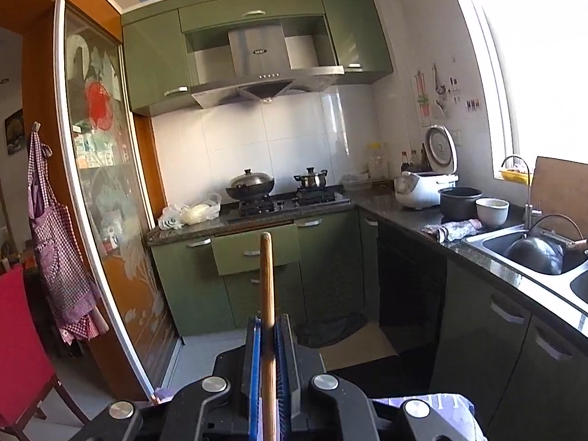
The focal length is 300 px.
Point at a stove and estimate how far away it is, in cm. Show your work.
Location: (290, 202)
Opposite edges: (228, 213), (339, 193)
Size in the image = sqrt((339 - 228)**2 + (213 - 193)**2) = 113 px
Real size ~ 73.8 cm
Depth = focal length * real size / size in the image = 300 * 73.8 / 113 = 195.9 cm
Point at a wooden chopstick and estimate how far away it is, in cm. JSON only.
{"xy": [269, 416], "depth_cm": 11.1}
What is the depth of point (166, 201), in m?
2.158
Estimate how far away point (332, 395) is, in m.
0.072
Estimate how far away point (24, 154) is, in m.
1.959
